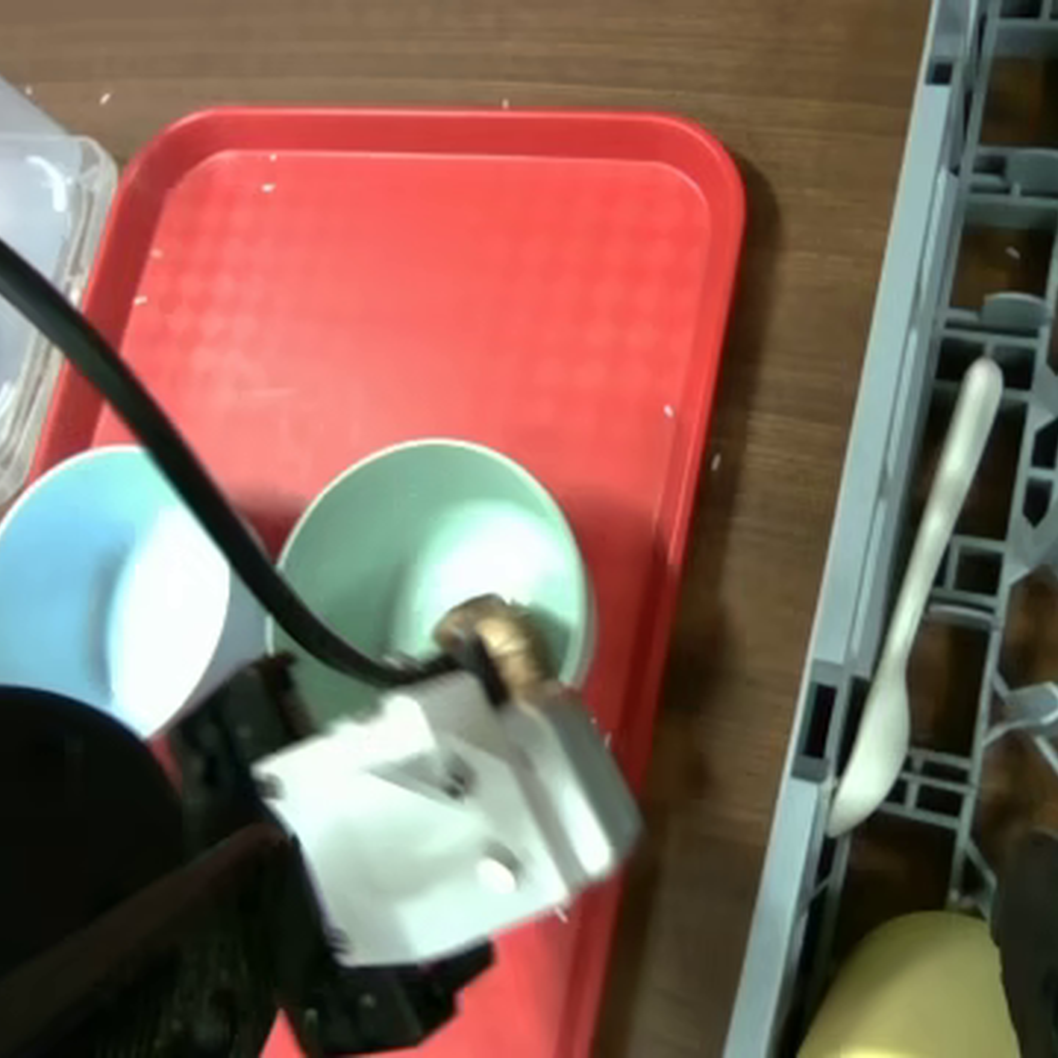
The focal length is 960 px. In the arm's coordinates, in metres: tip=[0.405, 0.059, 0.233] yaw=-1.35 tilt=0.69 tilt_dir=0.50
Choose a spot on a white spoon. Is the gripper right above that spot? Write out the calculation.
White spoon: at (877, 753)
Where the gripper would land: (771, 804)
Error right in the image ≈ 0.026 m
Error up in the image ≈ 0.012 m
Image right, in the arm's axes = (cos(yaw), sin(yaw)) = (cos(-1.35), sin(-1.35)) = (0.219, -0.976)
Image up, in the arm's axes = (-sin(yaw), cos(yaw)) = (0.976, 0.219)
Move = error right × image right + error up × image up = 0.026 × (0.219, -0.976) + 0.012 × (0.976, 0.219) = (0.017, -0.023) m
Target = tip + move = (0.405, 0.059) + (0.017, -0.023) = (0.422, 0.036) m
Distance to move = √(0.017² + (-0.023)²) = 0.029 m
Lined up (within 0.02 m)? 0.029 ≥ 0.02, so no
